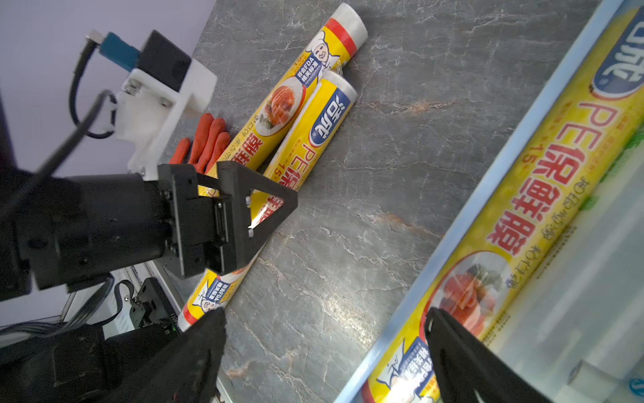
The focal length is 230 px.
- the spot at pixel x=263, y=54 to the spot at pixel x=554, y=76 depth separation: 214 mm
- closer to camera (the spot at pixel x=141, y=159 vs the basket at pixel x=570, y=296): the basket at pixel x=570, y=296
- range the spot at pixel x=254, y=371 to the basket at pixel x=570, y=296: 270 mm
